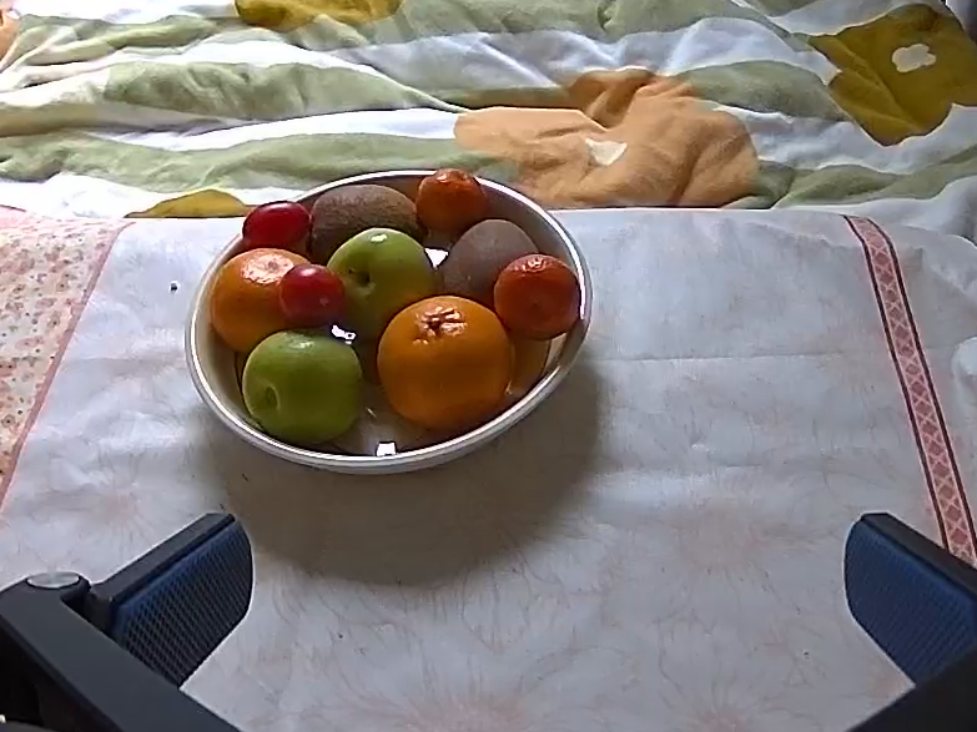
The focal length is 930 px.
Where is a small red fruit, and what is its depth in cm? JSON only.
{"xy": [537, 298], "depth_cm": 42.5}
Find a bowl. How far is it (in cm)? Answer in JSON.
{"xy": [384, 444], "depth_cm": 42.7}
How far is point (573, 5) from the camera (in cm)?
99.1
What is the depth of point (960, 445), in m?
0.42
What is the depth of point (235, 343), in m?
0.44
